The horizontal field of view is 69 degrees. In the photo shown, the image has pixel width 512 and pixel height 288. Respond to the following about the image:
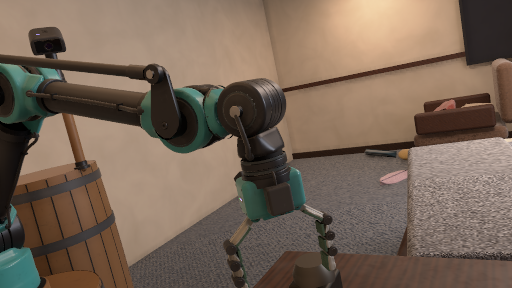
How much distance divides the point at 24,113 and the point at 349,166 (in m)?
4.234

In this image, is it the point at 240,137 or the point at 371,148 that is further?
the point at 371,148

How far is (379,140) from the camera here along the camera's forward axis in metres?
5.047

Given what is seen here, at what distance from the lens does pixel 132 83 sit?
3.196 metres

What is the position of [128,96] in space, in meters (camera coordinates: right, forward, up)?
(-0.197, 0.579, 0.073)

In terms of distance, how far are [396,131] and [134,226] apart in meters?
3.485

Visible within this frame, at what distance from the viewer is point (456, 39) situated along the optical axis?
435.5 centimetres

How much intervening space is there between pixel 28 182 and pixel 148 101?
853 mm

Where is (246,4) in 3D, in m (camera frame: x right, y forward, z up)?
(-0.126, 4.999, 1.857)

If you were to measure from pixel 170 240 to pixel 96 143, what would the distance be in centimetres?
110.4

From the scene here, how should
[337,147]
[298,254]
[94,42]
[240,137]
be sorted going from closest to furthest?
[240,137]
[298,254]
[94,42]
[337,147]

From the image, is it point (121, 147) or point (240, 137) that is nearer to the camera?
point (240, 137)

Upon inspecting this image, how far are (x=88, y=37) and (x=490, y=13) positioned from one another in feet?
13.394

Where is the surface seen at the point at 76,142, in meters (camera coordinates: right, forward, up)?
(-0.596, 1.246, 0.005)

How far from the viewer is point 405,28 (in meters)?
4.587

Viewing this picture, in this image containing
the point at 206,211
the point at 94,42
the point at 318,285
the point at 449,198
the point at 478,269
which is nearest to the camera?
the point at 318,285

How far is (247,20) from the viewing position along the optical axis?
4977mm

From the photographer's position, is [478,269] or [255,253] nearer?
[478,269]

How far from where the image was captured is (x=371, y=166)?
172.85 inches

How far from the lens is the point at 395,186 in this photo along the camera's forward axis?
352.4 cm

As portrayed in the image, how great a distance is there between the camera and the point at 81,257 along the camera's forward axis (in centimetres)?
122.3

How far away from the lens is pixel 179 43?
3.766 meters

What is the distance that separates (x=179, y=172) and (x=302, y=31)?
2825 mm
